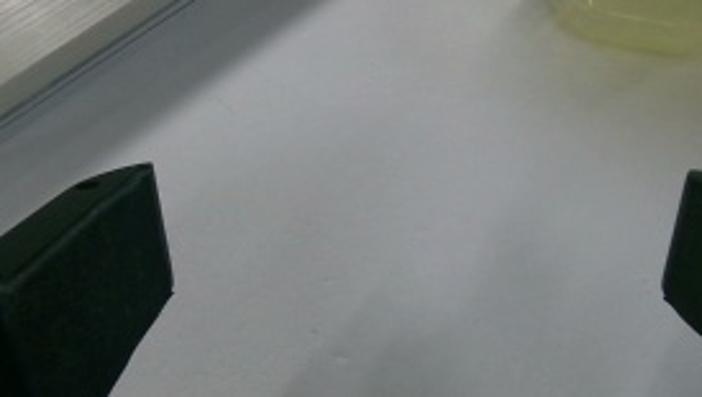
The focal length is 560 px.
<question>How far is pixel 657,175 from where the picture was taken?
[A] 55 inches
[B] 27 inches
[C] 6 inches
[D] 13 inches</question>
<answer>[C]</answer>
<question>Distance, pixel 78,283 to pixel 657,175?
[A] 9 inches
[B] 6 inches</question>
<answer>[B]</answer>
<question>please estimate depth for pixel 616,134
[A] 5 inches
[B] 7 inches</question>
<answer>[B]</answer>
<question>Given pixel 252,90 and pixel 662,349, return the one farther from the camera.
[A] pixel 252,90
[B] pixel 662,349</question>
<answer>[A]</answer>
<question>Relative to the camera, is pixel 37,62 farther off than pixel 495,195?
[A] Yes
[B] No</question>
<answer>[A]</answer>
<question>Estimate the distance that separates pixel 616,134 and pixel 662,349.
[A] 1 inch
[B] 11 inches
[C] 3 inches
[D] 5 inches</question>
<answer>[C]</answer>
<question>Camera distance of pixel 78,283?
[A] 2 inches
[B] 3 inches</question>
<answer>[B]</answer>
